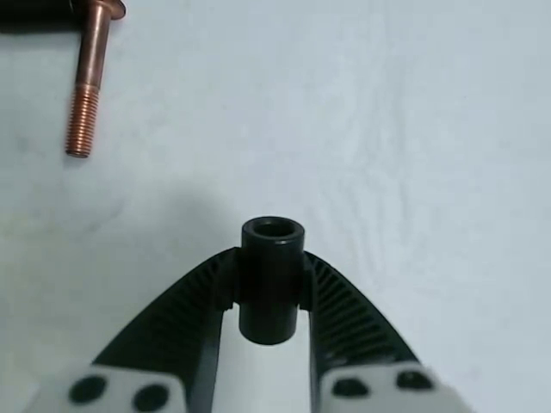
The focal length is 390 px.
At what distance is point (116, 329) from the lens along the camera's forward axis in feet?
0.510

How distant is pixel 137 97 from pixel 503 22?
0.179 m

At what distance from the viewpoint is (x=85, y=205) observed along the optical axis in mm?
161

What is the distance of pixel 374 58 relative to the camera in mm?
183

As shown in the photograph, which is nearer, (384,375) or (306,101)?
(384,375)

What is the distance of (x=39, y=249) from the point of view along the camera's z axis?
157 mm

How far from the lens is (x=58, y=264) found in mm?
157

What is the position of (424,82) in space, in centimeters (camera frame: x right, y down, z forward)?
(6.6, -5.9, 18.3)

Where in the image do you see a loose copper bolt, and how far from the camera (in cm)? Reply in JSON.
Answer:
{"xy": [89, 77], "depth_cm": 16.2}

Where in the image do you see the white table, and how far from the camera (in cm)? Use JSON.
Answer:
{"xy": [413, 129], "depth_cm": 17.9}

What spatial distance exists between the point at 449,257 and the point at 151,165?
5.34 inches

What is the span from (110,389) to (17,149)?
0.435ft

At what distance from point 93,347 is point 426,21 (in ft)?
0.680

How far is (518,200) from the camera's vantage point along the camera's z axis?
178 millimetres

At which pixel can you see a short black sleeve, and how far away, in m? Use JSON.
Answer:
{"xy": [271, 285], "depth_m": 0.124}

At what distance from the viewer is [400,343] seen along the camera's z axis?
0.090m

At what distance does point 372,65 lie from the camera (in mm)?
182

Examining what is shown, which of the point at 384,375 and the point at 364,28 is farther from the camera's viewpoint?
the point at 364,28

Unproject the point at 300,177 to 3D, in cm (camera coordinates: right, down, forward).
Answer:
(0.8, -1.3, 17.1)
